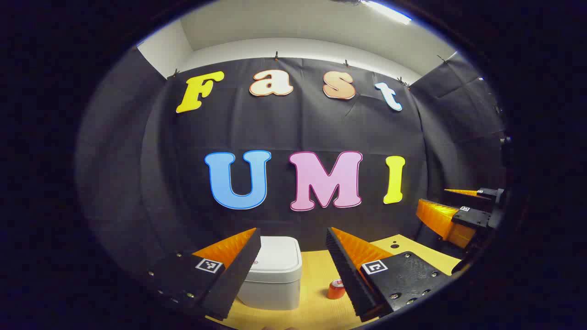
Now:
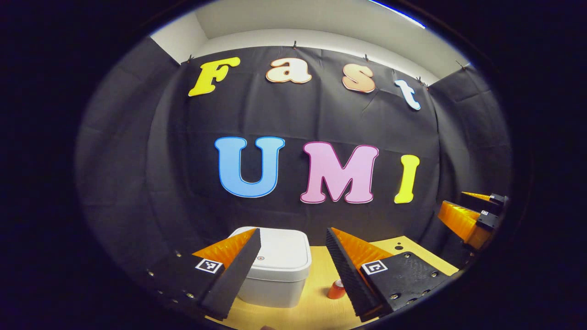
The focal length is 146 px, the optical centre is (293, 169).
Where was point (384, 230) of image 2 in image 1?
[376, 230]
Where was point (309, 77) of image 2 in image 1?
[291, 88]
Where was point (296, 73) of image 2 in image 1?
[278, 85]
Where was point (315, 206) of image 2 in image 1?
[305, 213]
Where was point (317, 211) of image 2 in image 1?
[307, 218]
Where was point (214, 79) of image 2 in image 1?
[200, 94]
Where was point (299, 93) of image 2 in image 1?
[282, 105]
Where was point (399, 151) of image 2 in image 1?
[383, 154]
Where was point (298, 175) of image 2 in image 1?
[286, 185]
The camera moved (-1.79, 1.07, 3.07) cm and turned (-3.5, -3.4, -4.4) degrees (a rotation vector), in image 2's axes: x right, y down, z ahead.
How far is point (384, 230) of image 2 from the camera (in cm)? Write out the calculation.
Same point in image 1: (376, 230)
Lens distortion: too large to triangulate
Depth by eye: about 66.4 cm
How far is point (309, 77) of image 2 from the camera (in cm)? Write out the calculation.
Same point in image 1: (291, 88)
Lens distortion: too large to triangulate
Depth by eye: about 61.4 cm
